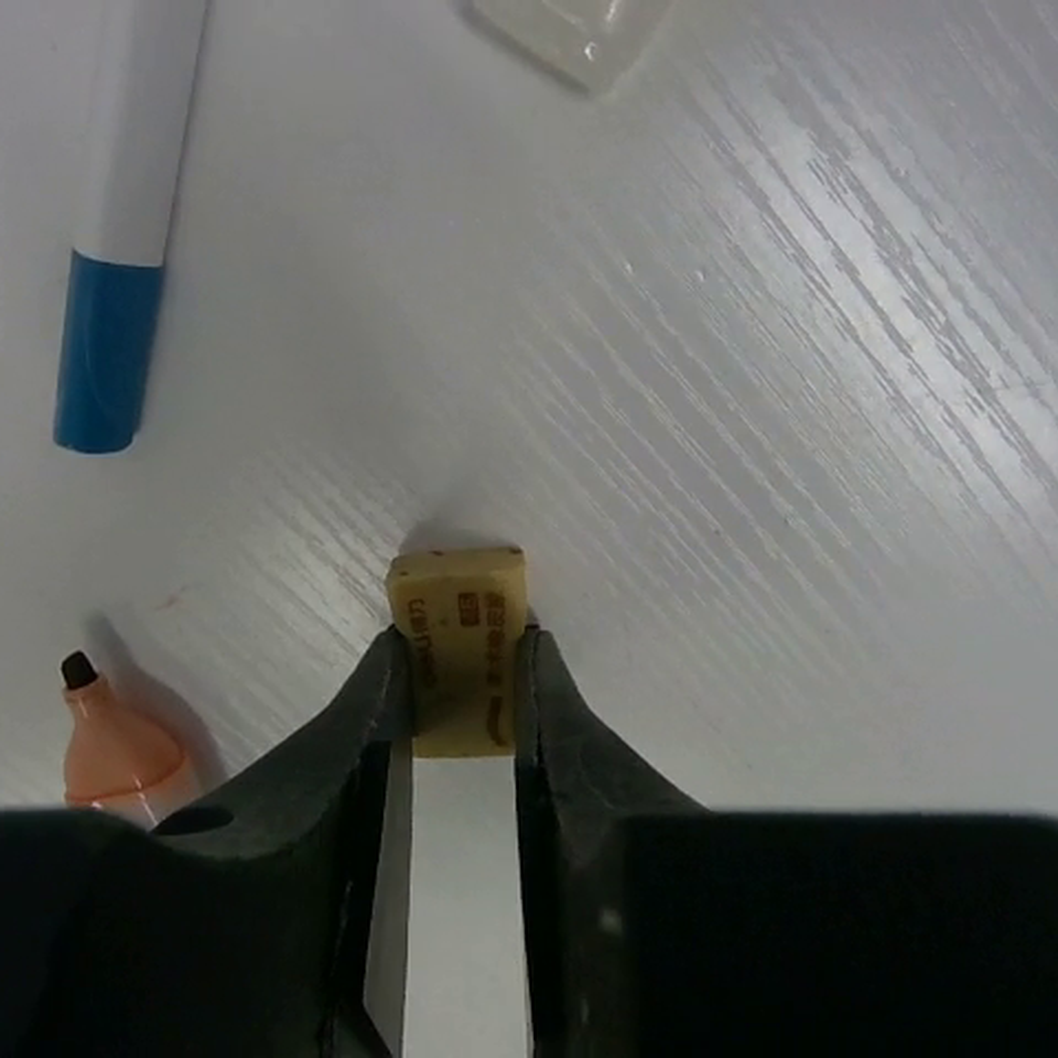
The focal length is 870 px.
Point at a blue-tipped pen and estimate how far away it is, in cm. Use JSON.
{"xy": [126, 245], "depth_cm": 12.4}
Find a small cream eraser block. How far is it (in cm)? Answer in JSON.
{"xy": [459, 591], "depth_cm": 13.7}
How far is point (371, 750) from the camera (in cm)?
9.3
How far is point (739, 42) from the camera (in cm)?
11.5
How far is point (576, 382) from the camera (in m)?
0.133
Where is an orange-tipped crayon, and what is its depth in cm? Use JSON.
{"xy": [113, 743], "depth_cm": 15.2}
